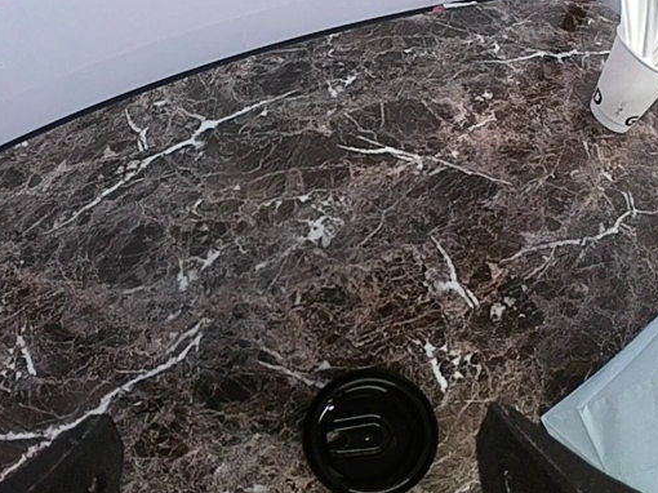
the black lid camera distance:
26.7 centimeters.
left or right the black lid:
Right.
